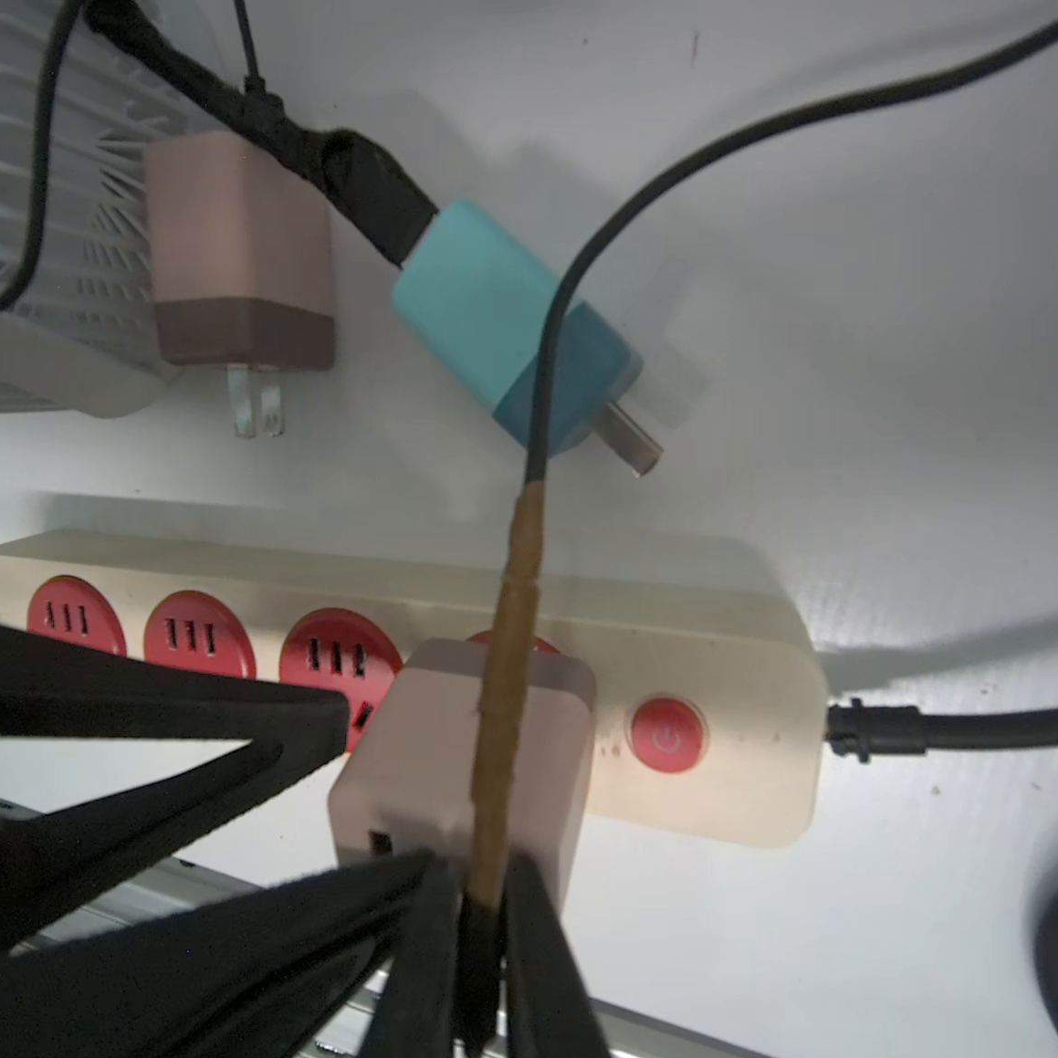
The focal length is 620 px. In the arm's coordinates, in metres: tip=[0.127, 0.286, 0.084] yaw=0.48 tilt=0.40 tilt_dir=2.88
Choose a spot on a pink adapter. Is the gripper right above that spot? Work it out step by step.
Pink adapter: at (422, 759)
Where the gripper would land: (482, 890)
Error right in the picture ≈ -0.013 m
Error up in the picture ≈ 0.014 m
Picture right, in the arm's axes = (cos(yaw), sin(yaw)) = (cos(0.48), sin(0.48)) = (0.887, 0.462)
Picture up, in the arm's axes = (-sin(yaw), cos(yaw)) = (-0.462, 0.887)
Move = error right × picture right + error up × picture up = -0.013 × (0.887, 0.462) + 0.014 × (-0.462, 0.887) = (-0.018, 0.006) m
New position = tip + move = (0.127, 0.286) + (-0.018, 0.006) = (0.109, 0.292) m
Distance to move = √((-0.018)² + 0.006²) = 0.019 m
Lined up (within 0.02 m)? 0.019 < 0.02, so yes
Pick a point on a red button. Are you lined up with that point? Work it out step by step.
Red button: at (666, 736)
Where the gripper would land: (482, 890)
Error right in the picture ≈ 0.027 m
Error up in the picture ≈ 0.002 m
Picture right, in the arm's axes = (cos(yaw), sin(yaw)) = (cos(0.48), sin(0.48)) = (0.887, 0.462)
Picture up, in the arm's axes = (-sin(yaw), cos(yaw)) = (-0.462, 0.887)
Move = error right × picture right + error up × picture up = 0.027 × (0.887, 0.462) + 0.002 × (-0.462, 0.887) = (0.023, 0.014) m
New position = tip + move = (0.127, 0.286) + (0.023, 0.014) = (0.150, 0.300) m
Distance to move = √(0.023² + 0.014²) = 0.027 m
Lined up (within 0.02 m)? 0.027 ≥ 0.02, so no
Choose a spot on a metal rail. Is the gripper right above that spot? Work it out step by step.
Metal rail: at (708, 1057)
Where the gripper would land: (482, 890)
Error right in the picture ≈ 0.046 m
Error up in the picture ≈ -0.109 m
Picture right, in the arm's axes = (cos(yaw), sin(yaw)) = (cos(0.48), sin(0.48)) = (0.887, 0.462)
Picture up, in the arm's axes = (-sin(yaw), cos(yaw)) = (-0.462, 0.887)
Move = error right × picture right + error up × picture up = 0.046 × (0.887, 0.462) + (-0.109) × (-0.462, 0.887) = (0.091, -0.075) m
New position = tip + move = (0.127, 0.286) + (0.091, -0.075) = (0.218, 0.211) m
Distance to move = √(0.091² + (-0.075)²) = 0.118 m
Lined up (within 0.02 m)? 0.118 ≥ 0.02, so no
